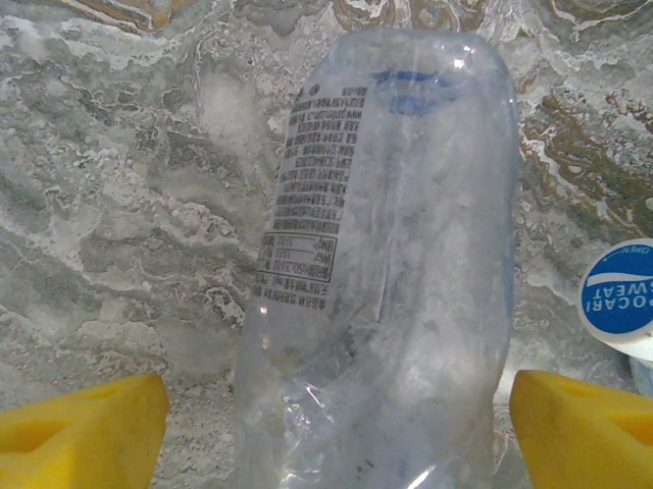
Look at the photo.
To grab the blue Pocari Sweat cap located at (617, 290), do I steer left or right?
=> right
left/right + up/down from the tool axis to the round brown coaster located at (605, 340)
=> not in this picture
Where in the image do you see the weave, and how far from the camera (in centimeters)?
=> not visible
